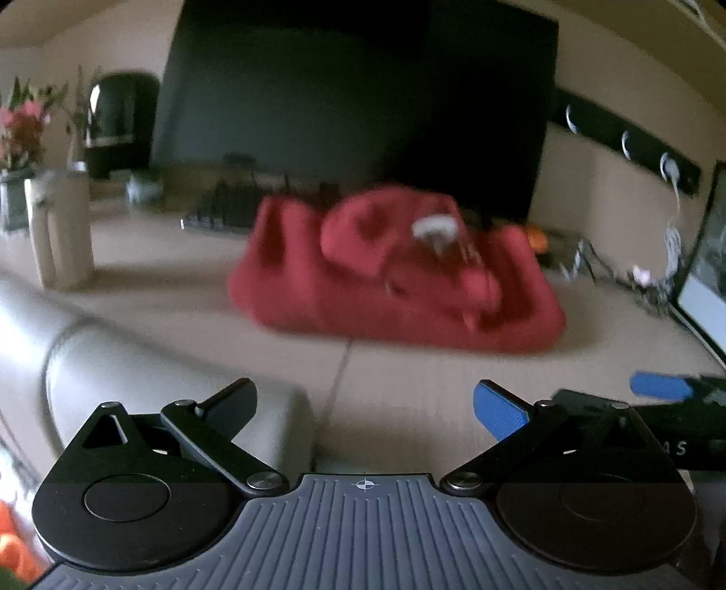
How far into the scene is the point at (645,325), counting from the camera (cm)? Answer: 48.4
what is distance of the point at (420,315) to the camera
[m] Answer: 0.307
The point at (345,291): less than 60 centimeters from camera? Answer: Yes.
